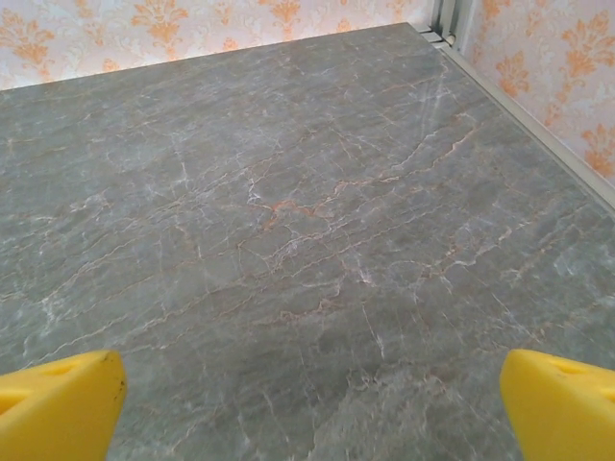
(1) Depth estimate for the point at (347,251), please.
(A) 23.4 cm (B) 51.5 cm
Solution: A
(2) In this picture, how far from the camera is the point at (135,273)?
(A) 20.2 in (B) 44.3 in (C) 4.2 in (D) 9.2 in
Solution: D
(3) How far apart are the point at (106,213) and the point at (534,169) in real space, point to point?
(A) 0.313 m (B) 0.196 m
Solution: A
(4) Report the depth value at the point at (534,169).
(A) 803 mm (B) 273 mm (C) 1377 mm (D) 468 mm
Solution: B
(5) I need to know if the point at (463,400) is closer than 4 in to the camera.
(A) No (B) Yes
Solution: A
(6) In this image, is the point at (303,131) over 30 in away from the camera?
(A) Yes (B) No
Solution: B
